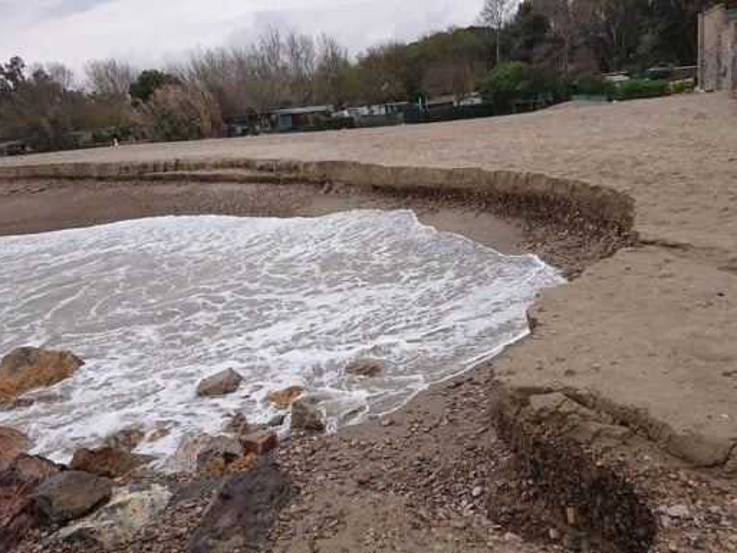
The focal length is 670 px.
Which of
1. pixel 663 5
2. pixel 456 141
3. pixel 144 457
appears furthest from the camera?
pixel 663 5

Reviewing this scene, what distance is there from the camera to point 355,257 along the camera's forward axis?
9.47m

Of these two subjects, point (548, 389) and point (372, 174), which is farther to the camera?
point (372, 174)

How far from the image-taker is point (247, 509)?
11.4ft

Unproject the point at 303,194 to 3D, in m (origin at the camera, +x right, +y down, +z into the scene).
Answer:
(-1.37, -1.74, 14.26)

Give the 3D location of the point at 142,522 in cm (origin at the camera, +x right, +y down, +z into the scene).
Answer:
(-122, 133, 363)

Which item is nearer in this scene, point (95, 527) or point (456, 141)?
point (95, 527)

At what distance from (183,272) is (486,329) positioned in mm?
5703

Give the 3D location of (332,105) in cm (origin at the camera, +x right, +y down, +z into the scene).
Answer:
(-260, -1237, 4864)

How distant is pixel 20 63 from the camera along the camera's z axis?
61.0 m

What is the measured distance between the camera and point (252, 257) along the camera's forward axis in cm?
1043

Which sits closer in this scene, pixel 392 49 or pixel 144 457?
pixel 144 457

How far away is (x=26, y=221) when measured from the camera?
17282 mm

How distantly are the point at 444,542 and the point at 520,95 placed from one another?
1313 inches

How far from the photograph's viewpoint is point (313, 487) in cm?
364

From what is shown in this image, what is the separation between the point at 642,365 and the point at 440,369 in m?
1.88

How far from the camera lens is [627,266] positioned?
17.3 feet

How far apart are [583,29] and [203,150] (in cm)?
3497

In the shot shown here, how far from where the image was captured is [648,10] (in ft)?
144

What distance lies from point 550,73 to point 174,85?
21.0 metres

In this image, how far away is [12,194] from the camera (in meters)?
21.1

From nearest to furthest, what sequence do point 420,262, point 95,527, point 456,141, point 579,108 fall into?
point 95,527 < point 420,262 < point 456,141 < point 579,108

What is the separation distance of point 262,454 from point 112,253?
8.98 m
